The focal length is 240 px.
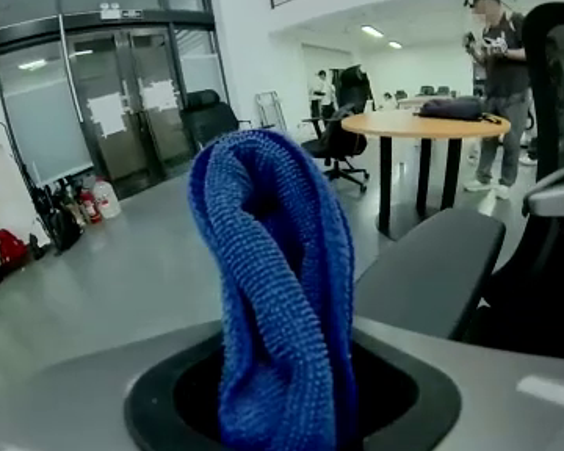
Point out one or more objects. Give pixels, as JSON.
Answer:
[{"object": "blue knitted cloth", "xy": [276, 296]}, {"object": "armrest", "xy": [433, 265]}, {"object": "table", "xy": [425, 122]}, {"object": "person", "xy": [502, 68]}]

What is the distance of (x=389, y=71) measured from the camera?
5.015 meters

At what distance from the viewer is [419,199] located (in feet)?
5.671

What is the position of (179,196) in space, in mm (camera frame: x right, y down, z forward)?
(-1244, -338, 2723)

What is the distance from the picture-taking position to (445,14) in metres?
2.673

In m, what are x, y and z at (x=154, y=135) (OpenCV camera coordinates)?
(-1.903, -1.306, 3.108)

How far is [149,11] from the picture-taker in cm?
236.0

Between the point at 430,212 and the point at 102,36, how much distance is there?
4.273 meters

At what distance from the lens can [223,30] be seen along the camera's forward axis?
10.359 ft

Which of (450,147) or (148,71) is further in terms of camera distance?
(148,71)

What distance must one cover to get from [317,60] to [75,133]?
5.310 metres

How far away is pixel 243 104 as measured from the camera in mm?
3831

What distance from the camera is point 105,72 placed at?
2324mm

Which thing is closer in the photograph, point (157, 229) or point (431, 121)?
point (431, 121)

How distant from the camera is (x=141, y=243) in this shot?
1.888 metres

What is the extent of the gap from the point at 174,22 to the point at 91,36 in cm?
129.5

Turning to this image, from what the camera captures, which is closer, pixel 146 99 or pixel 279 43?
pixel 146 99

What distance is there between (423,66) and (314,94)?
286.2cm
